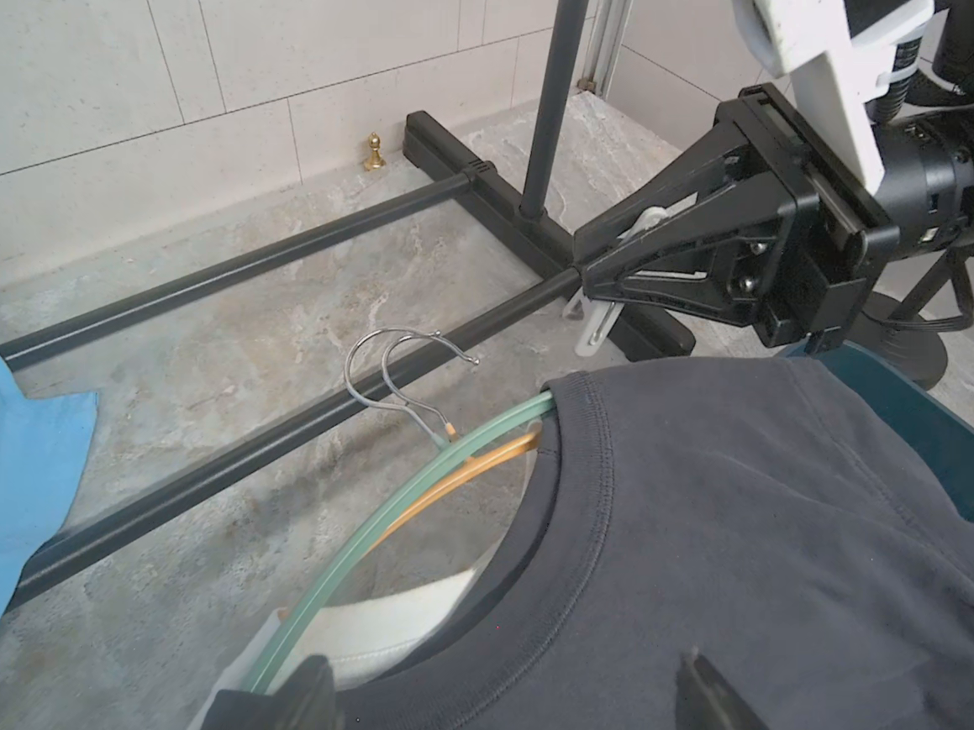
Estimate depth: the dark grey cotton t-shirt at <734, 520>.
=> 0.251 m
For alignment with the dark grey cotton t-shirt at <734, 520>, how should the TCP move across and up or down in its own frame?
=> right by 0.101 m, down by 0.089 m
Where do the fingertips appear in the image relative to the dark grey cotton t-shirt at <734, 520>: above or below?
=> below
